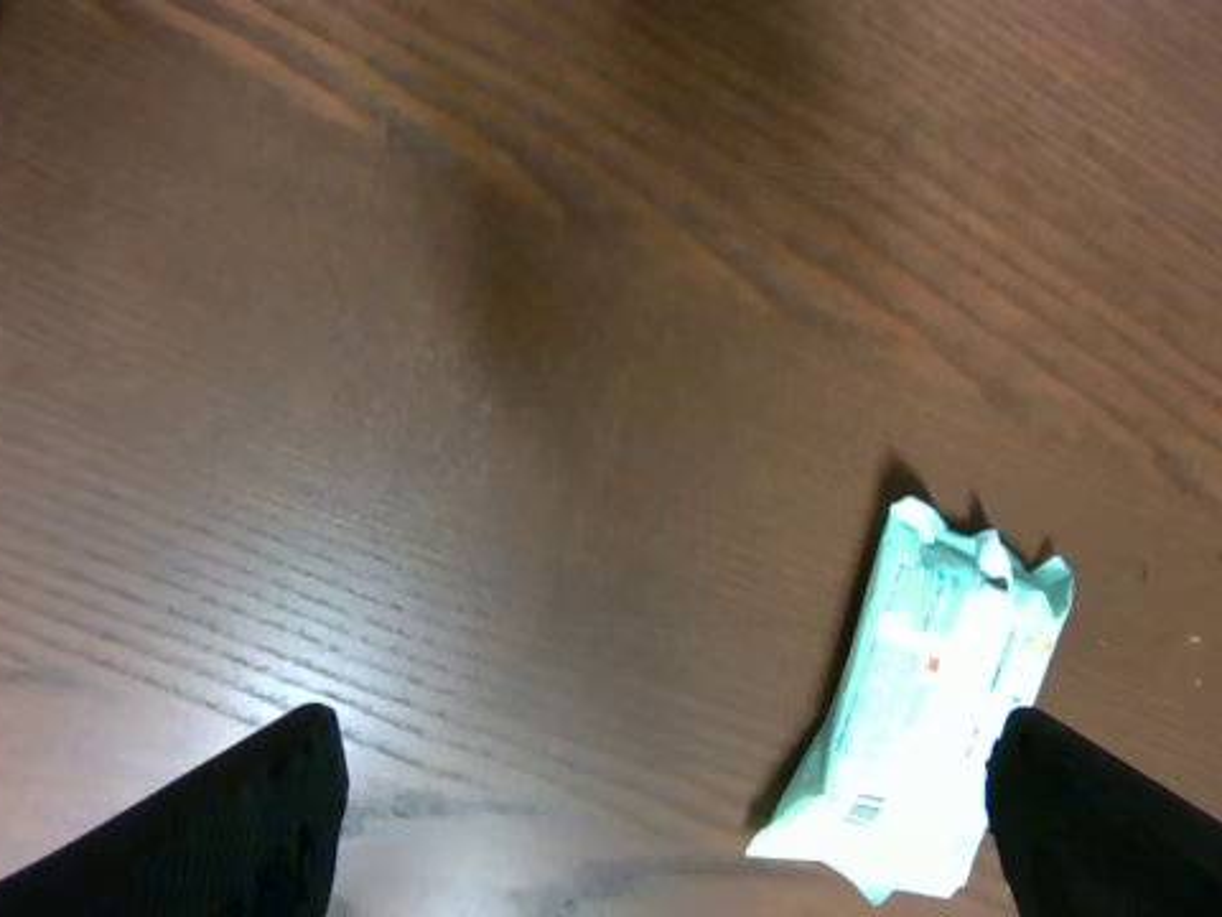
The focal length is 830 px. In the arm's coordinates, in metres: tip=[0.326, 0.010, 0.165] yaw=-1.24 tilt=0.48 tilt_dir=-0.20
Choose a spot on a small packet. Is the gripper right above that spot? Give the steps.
Small packet: pixel (884, 816)
Where the gripper would land: (518, 539)
Gap right in the image ~ 0.120 m
Gap up in the image ~ -0.094 m
Image right, in the arm's axes = (cos(yaw), sin(yaw)) = (cos(-1.24), sin(-1.24)) = (0.325, -0.946)
Image up, in the arm's axes = (-sin(yaw), cos(yaw)) = (0.946, 0.325)
Move = gap right * image right + gap up * image up = 0.120 * (0.325, -0.946) + (-0.094) * (0.946, 0.325) = (-0.050, -0.144) m
Goal = tip + move = (0.326, 0.010) + (-0.050, -0.144) = (0.276, -0.134) m
Length of the move = sqrt((-0.050)**2 + (-0.144)**2) = 0.152 m
Lined up (within 0.02 m)? 0.152 >= 0.02, so no
